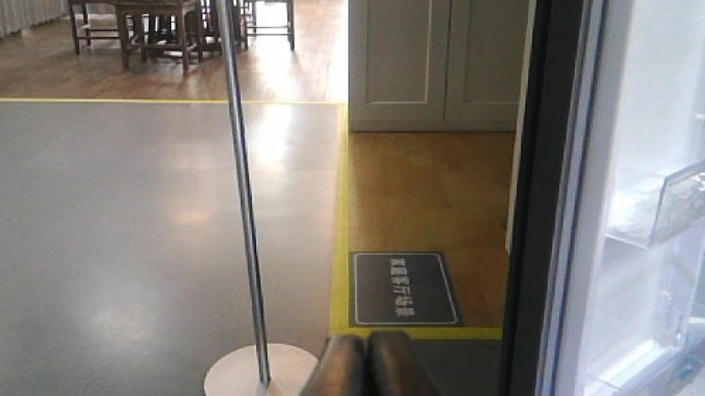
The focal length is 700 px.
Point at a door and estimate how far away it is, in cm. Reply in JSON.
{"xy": [663, 108], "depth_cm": 86.4}
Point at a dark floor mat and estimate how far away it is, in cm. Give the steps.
Pixel: (407, 287)
Edges: (353, 289), (452, 289)
Span in the image = 452 − 353 = 99 px
True span ≈ 28.6 cm
Distance = focal length × true span ÷ span in the image = 700 × 28.6 ÷ 99 = 202.2 cm
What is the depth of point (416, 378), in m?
0.099
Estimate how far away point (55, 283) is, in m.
2.061
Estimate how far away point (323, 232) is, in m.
2.367
